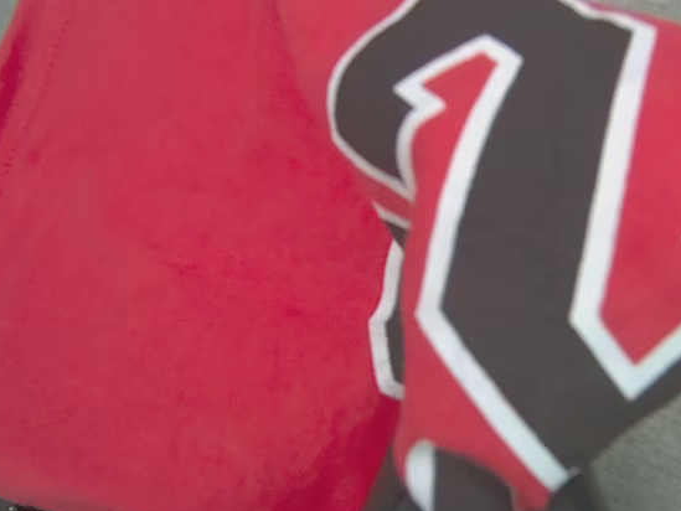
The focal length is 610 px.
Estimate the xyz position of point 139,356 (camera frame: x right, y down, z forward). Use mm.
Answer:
(-50, 26, 167)

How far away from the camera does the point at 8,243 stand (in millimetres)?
191

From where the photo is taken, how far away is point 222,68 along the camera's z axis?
16.8 centimetres

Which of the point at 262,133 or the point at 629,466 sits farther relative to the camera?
the point at 262,133

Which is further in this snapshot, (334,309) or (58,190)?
(58,190)

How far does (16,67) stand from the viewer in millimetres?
198

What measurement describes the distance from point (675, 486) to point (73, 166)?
17.5 cm

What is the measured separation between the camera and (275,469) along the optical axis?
0.483 ft

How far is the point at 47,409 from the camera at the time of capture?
0.575 feet

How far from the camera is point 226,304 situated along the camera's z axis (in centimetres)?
16.1

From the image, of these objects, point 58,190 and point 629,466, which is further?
point 58,190

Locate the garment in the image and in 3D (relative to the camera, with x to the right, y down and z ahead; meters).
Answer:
[168, 261], at (-0.043, 0.002, 0.169)

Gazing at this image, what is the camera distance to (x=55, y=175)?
0.188 m

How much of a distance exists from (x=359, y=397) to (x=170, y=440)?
0.051 meters

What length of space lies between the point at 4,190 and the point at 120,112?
46 mm

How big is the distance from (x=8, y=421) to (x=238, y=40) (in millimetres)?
119

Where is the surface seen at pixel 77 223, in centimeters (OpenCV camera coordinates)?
(-6.9, -0.8, 18.1)

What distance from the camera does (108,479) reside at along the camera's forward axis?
165 mm
